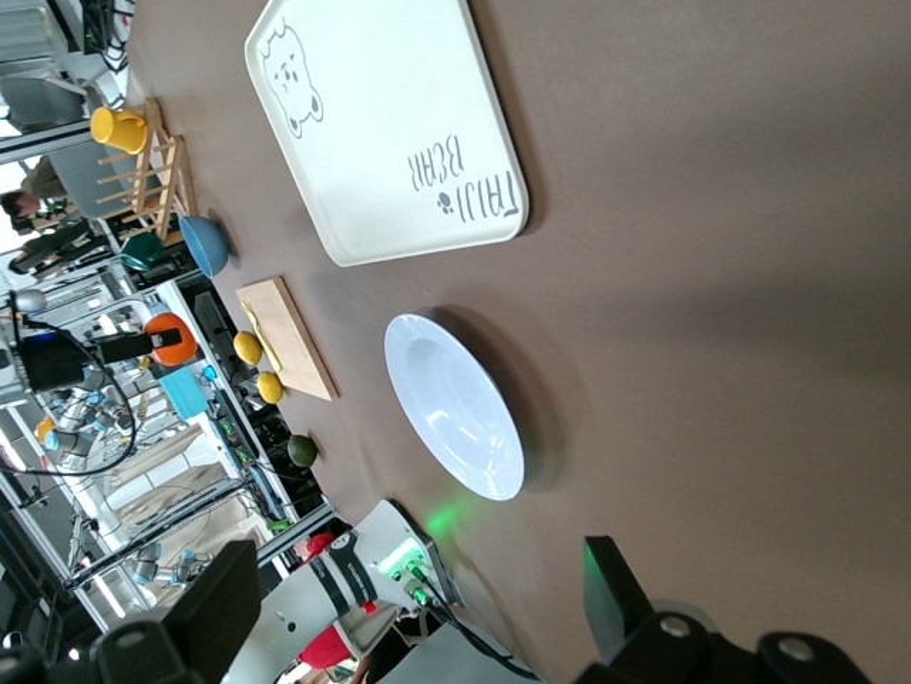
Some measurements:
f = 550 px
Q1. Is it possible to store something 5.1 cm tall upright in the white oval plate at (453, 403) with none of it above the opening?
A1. No

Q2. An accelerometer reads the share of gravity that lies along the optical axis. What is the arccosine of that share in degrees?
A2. 62

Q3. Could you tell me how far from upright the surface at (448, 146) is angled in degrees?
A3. 90

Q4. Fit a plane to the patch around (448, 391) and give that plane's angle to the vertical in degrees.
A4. 83

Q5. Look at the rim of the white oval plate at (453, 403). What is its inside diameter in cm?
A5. 19.4

